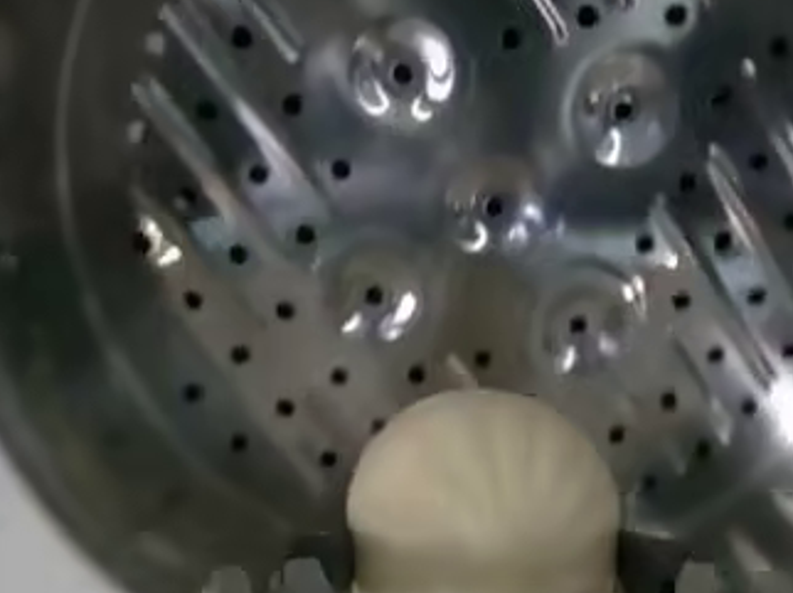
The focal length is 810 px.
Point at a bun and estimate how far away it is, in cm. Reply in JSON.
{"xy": [479, 505], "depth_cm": 21.8}
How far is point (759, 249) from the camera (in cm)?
27.7
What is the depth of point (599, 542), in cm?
22.6
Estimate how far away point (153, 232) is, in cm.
26.9
